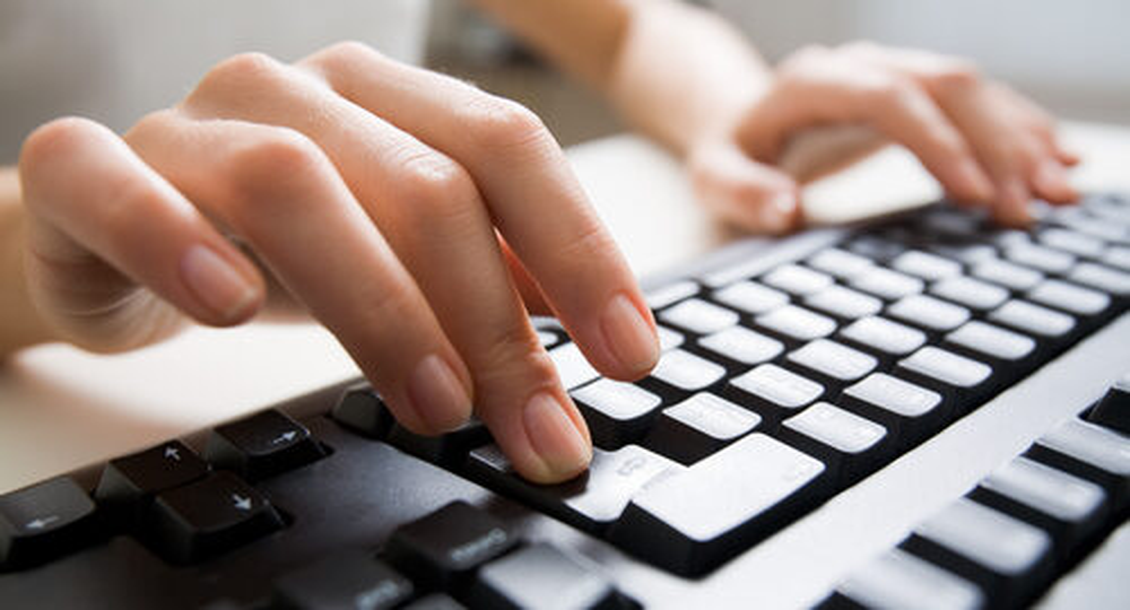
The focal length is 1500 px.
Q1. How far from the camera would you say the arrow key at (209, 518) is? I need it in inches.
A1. The arrow key at (209, 518) sits about 7.9 inches away.

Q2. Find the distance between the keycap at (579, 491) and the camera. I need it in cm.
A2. That's 21.7 centimetres.

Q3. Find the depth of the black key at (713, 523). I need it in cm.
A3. Close to 20.5 centimetres.

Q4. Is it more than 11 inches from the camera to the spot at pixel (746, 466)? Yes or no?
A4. no

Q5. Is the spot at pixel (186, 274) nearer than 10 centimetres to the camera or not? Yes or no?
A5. no

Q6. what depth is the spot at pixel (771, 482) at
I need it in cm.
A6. The camera is 21.4 centimetres from the spot at pixel (771, 482).

